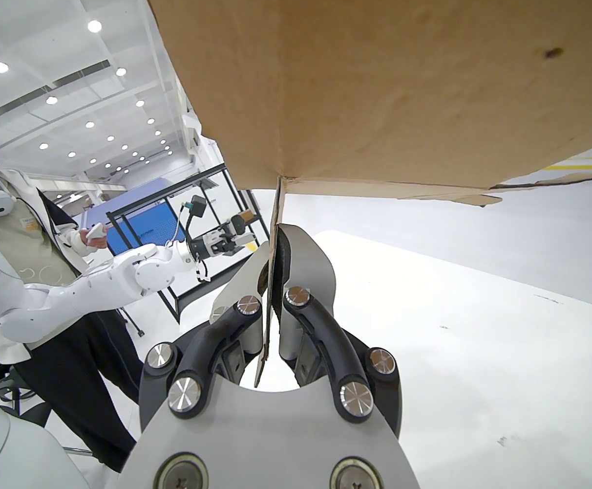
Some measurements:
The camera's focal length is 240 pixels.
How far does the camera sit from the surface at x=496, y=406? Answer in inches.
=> 9.8 in
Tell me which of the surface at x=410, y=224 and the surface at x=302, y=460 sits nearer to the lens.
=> the surface at x=302, y=460
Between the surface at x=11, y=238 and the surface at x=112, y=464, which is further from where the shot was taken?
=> the surface at x=112, y=464
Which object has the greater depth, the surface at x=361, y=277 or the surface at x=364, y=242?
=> the surface at x=364, y=242
